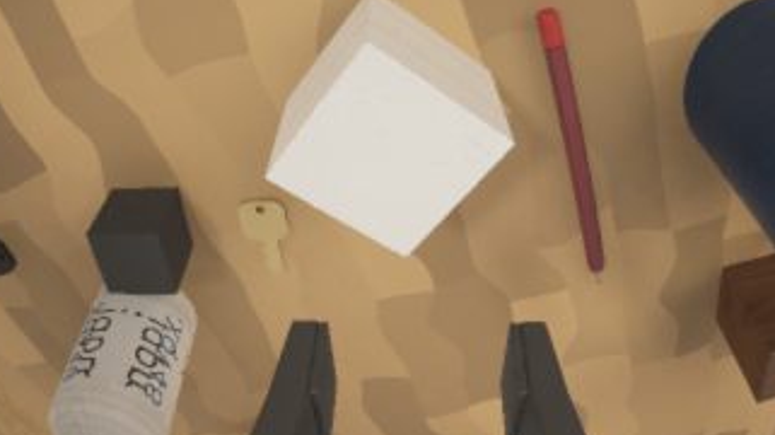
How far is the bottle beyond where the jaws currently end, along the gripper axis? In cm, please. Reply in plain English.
In the gripper's forward direction, the gap from the tips to the bottle measures 4.5 cm.
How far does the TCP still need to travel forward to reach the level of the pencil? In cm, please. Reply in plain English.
The pencil lies ahead of the gripper tips, along the gripper axis, by 12.0 cm.
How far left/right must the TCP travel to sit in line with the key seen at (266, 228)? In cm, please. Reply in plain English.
The arm's lateral step to align the jaws with the key seen at (266, 228) is 6.4 cm to the left.
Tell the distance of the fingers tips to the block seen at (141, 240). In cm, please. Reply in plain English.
Distance from the claw tips to the block seen at (141, 240) is estimated at 14.5 cm.
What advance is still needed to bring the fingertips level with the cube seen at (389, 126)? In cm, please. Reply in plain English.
Looking down the gripper's axis, the fingertips are behind the cube seen at (389, 126) by 7.3 cm.
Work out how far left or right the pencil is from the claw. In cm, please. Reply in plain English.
Laterally, the pencil lies away from the gripper tips by 5.7 cm to the right.
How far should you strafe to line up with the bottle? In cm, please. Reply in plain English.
The sideways correction needed to align the end effector with the bottle is 11.7 cm to the left.
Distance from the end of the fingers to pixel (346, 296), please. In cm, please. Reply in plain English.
Pixel (346, 296) is located 16.5 cm from the end effector's fingertips.
